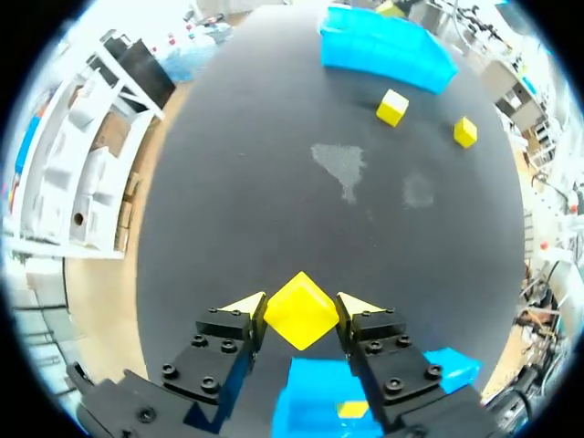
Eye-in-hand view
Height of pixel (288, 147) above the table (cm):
0
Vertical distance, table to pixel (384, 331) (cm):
12
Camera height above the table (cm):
19
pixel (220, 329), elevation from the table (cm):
12
